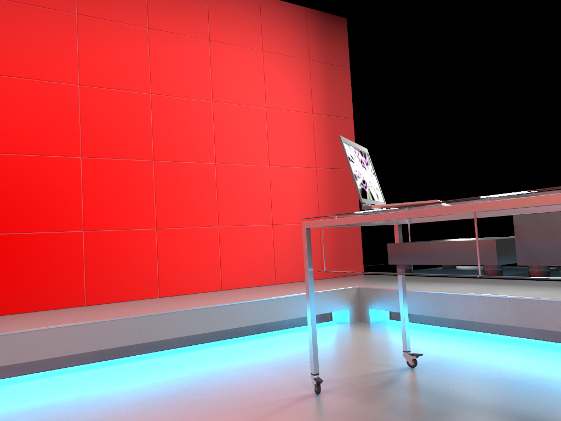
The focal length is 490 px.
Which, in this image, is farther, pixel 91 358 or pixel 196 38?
pixel 196 38

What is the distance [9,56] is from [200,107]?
52.0 inches

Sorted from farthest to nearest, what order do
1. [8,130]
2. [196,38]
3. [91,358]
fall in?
[196,38] → [8,130] → [91,358]

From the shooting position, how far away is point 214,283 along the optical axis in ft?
12.3

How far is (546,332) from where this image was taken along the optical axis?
2567 mm

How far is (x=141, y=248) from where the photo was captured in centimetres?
346

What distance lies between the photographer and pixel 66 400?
6.58ft

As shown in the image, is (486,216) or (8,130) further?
(8,130)

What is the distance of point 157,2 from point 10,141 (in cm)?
151

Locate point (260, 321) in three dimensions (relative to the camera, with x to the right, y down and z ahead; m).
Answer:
(-0.12, 0.69, 3.03)

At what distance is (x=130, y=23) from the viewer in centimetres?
356

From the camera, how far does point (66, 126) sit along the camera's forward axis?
3.26 metres

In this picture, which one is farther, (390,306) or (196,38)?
(196,38)

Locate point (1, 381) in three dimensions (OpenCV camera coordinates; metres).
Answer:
(-1.36, 0.84, 2.38)

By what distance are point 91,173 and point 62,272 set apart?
68 centimetres

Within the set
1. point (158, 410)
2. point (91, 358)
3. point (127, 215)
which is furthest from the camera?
point (127, 215)

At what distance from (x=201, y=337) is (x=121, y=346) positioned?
49cm

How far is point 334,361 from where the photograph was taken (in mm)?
2391

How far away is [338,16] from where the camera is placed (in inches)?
185

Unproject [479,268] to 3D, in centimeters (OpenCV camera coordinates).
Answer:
(54, 16, 132)

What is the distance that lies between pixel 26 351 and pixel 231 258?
176 cm

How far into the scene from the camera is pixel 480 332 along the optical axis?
288 cm

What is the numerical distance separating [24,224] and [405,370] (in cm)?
244
